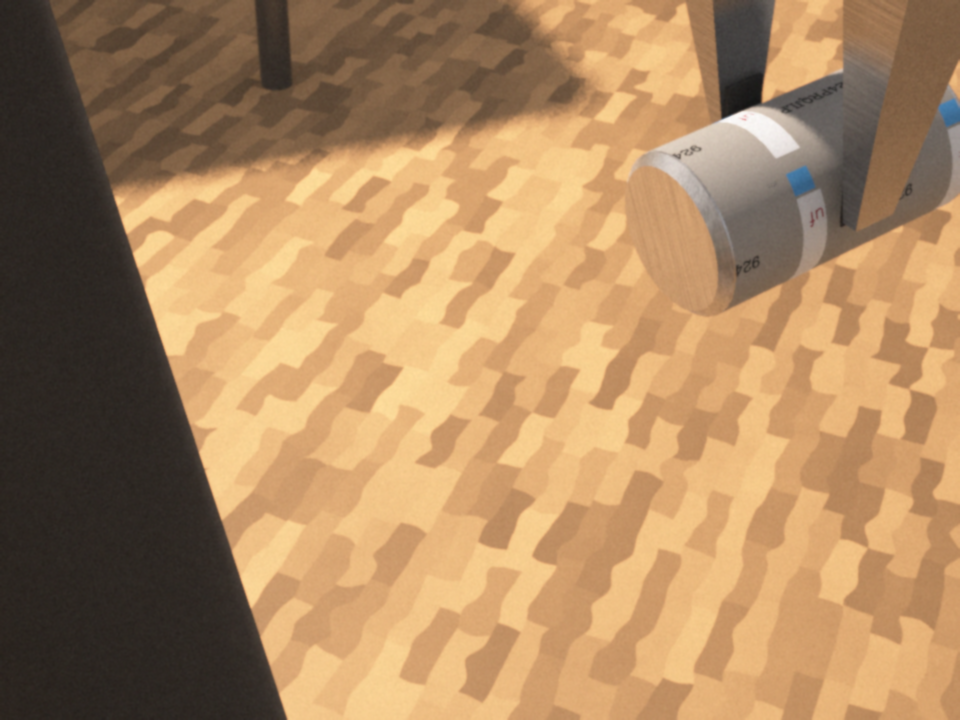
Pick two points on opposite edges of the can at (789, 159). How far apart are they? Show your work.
Physical span ≈ 6.4 cm
Endpoints: (763, 102), (835, 257)
Apparent span = √((835 − 763)² + (257 − 102)²) = 171 px
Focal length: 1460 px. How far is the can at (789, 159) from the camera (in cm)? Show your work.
Distance = focal length × physical span ÷ apparent span = 1460 × 6.4 ÷ 171 = 54.6 cm
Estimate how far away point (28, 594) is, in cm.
23.1
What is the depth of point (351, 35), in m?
1.358
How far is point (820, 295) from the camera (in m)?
1.051
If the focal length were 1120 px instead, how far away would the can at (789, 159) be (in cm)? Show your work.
Distance = focal length × physical span ÷ apparent span = 1120 × 6.4 ÷ 171 = 41.9 cm
